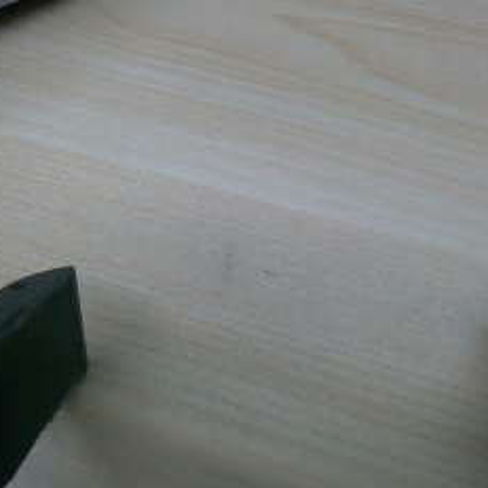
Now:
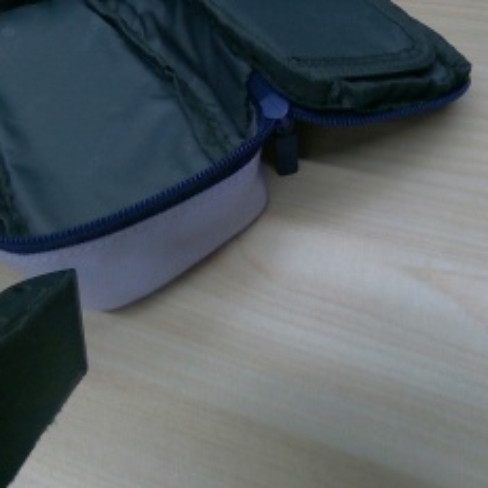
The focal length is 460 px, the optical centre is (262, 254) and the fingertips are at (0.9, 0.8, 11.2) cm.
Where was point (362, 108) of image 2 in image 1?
out of view
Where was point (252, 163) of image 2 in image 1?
out of view
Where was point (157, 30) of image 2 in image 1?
out of view
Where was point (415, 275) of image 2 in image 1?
[290, 22]
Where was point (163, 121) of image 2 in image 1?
out of view
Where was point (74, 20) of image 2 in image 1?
out of view
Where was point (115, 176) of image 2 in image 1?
out of view
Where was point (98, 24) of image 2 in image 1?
out of view
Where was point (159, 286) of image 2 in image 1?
out of view
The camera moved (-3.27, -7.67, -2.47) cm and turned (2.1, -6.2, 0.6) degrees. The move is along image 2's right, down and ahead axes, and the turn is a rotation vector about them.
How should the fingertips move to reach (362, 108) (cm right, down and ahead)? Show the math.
In image 1: out of view, so can't triangulate
Depth by eye ≈ 17.3 cm
Right of the camera = (x − centre x) × depth / focal length = (362 − 262) × 17.3 / 460 = 3.8 cm
Down from the camera = (y − centre y) × depth / focal length = (108 − 254) × 17.3 / 460 = -5.5 cm
From the fingertips = (right, down, depth) − fingertips = (3.8, -5.5, 17.3) − (0.9, 0.8, 11.2) = (2.9, -6.3, 6.1) cm
Between the fingers? no
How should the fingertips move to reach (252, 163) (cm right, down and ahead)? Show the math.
In image 1: out of view, so can't triangulate
Depth by eye ≈ 16.3 cm
Right of the camera = (x − centre x) × depth / focal length = (252 − 262) × 16.3 / 460 = -0.4 cm
Down from the camera = (y − centre y) × depth / focal length = (163 − 254) × 16.3 / 460 = -3.2 cm
From the fingertips = (right, down, depth) − fingertips = (-0.4, -3.2, 16.3) − (0.9, 0.8, 11.2) = (-1.3, -4.0, 5.1) cm
Between the fingers? no
